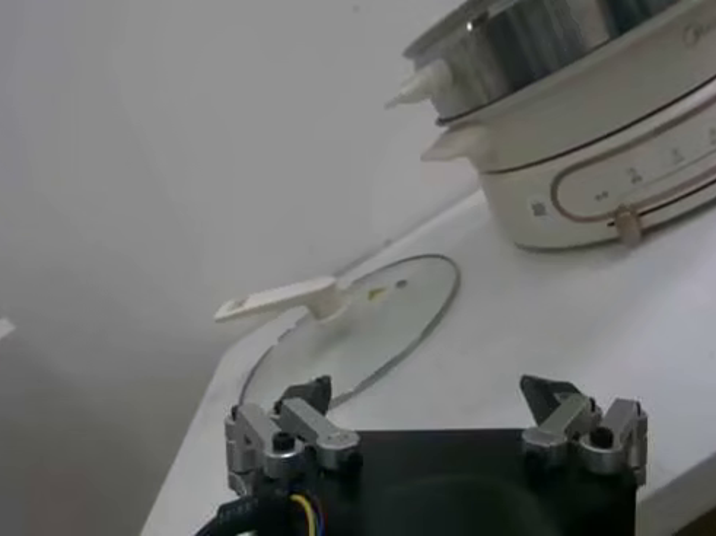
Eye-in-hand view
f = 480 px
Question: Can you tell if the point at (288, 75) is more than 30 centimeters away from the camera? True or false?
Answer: true

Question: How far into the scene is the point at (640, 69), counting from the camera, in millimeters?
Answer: 298 millimeters

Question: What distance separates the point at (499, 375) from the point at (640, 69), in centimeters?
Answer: 22.3 centimeters

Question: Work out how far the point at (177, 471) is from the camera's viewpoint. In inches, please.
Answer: 20.5 inches

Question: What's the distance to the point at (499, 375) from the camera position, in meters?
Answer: 0.329 meters

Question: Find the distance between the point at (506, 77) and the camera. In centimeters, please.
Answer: 34.5 centimeters

